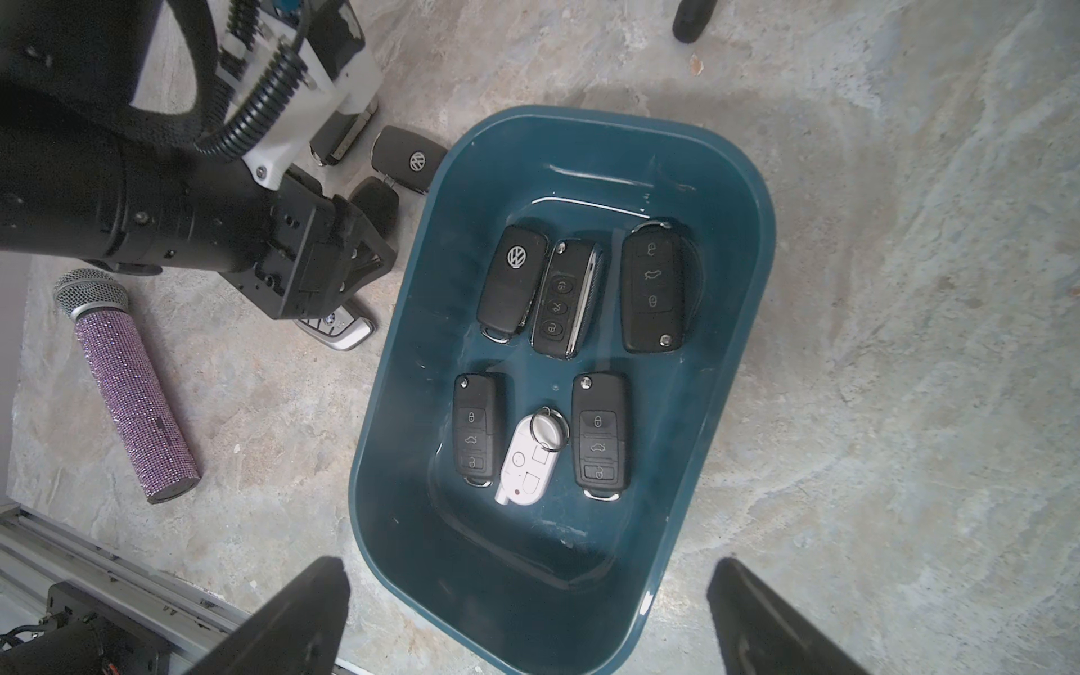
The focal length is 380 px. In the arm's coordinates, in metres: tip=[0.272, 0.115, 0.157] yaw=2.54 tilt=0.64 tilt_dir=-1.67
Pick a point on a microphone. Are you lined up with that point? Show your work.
Microphone: pixel (135, 403)
Going straight down, the gripper lands at: (603, 473)
Gap right in the picture ≈ -0.433 m
Gap up in the picture ≈ 0.032 m
Picture right, in the arm's axes = (cos(yaw), sin(yaw)) = (cos(2.54), sin(2.54)) = (-0.824, 0.566)
Picture up, in the arm's axes = (-sin(yaw), cos(yaw)) = (-0.566, -0.824)
Move = gap right × picture right + gap up × picture up = -0.433 × (-0.824, 0.566) + 0.032 × (-0.566, -0.824) = (0.339, -0.271) m
New position = tip + move = (0.272, 0.115) + (0.339, -0.271) = (0.611, -0.156) m
Distance to move = √(0.339² + (-0.271)²) = 0.434 m
Lined up (within 0.02 m)? 0.434 ≥ 0.02, so no
